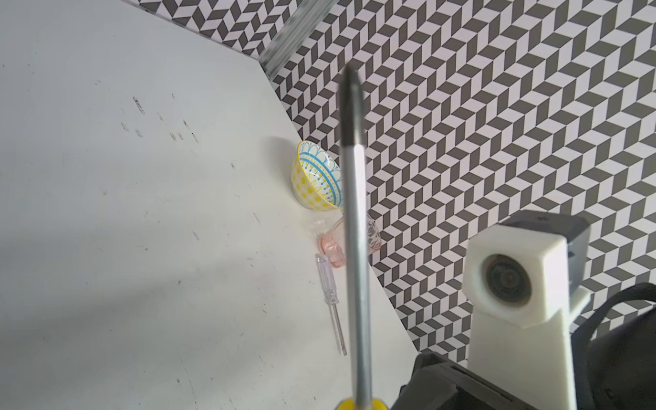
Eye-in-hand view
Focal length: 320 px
A string stretched from the point at (189, 223) to the point at (601, 236) would measure 62.6 cm.
A string stretched from the point at (410, 269) to the point at (551, 356) would measure 54.8 cm.
A string stretched from the point at (194, 269) to the point at (510, 209) would measure 52.8 cm.
Comparing how far the point at (189, 223) and the point at (510, 209) are from the camera, the nearer is the point at (189, 223).
